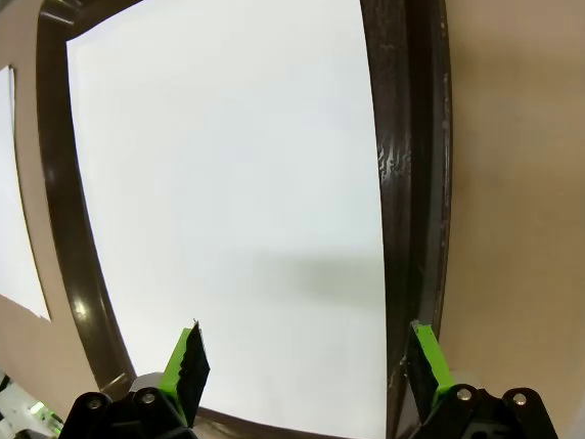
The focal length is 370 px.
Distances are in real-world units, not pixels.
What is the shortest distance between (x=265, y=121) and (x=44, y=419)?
991 mm

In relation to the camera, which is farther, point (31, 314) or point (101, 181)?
point (31, 314)

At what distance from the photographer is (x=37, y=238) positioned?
0.328m

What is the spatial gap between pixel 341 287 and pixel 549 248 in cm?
11.3

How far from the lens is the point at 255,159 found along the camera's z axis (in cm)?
20.0

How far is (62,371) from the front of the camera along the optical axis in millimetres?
392

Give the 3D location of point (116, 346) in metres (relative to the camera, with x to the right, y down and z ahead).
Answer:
(-0.164, 0.116, 0.302)

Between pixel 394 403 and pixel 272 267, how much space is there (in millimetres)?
115

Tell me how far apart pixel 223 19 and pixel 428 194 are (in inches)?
5.73

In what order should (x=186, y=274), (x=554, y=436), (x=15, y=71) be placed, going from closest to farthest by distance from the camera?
(x=554, y=436), (x=186, y=274), (x=15, y=71)

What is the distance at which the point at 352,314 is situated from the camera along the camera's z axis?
20.1 centimetres

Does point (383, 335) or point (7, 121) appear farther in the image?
point (7, 121)

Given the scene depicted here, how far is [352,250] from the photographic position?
0.191 m

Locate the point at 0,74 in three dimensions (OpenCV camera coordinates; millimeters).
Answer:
(-331, -164, 299)

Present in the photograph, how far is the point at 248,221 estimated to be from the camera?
21.2 centimetres

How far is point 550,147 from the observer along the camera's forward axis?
0.140 meters

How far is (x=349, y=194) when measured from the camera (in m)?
0.185

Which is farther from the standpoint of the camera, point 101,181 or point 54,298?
point 54,298

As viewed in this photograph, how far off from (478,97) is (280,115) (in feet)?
0.325

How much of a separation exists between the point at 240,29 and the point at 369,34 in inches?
2.81

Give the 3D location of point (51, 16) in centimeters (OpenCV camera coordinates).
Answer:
(-19.3, -16.1, 21.7)

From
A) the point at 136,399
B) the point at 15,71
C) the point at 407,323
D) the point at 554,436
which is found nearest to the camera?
the point at 554,436

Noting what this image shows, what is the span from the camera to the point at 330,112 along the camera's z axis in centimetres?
17.7
